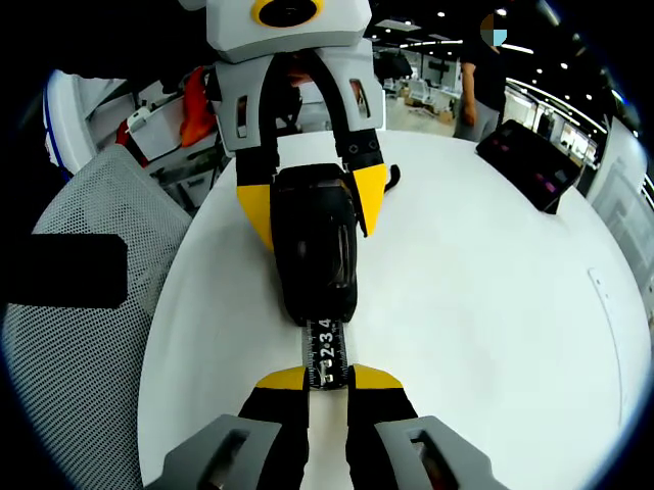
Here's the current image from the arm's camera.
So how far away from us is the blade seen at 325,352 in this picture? 12.0 cm
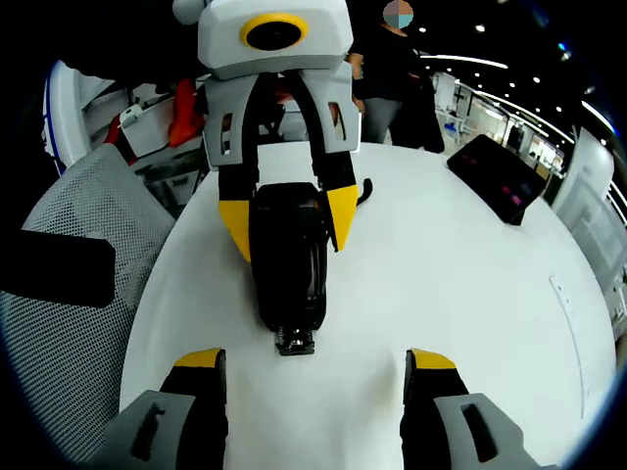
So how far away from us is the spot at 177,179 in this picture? 114.4 cm
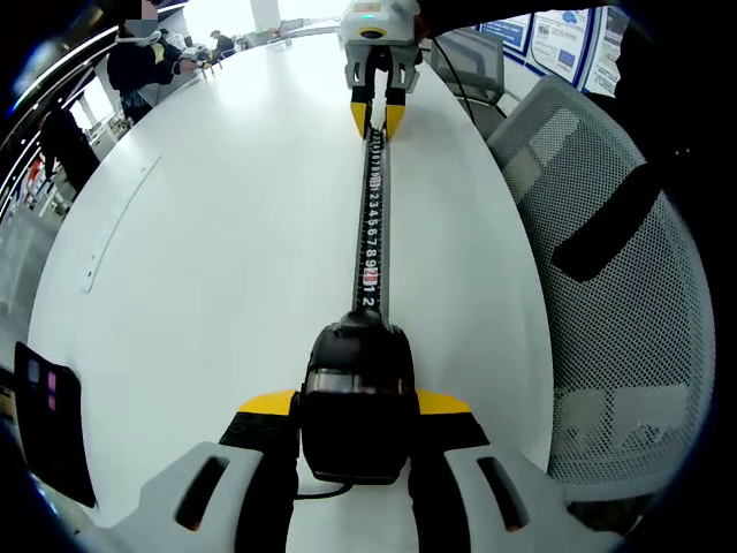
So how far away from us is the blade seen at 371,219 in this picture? 21.4 cm
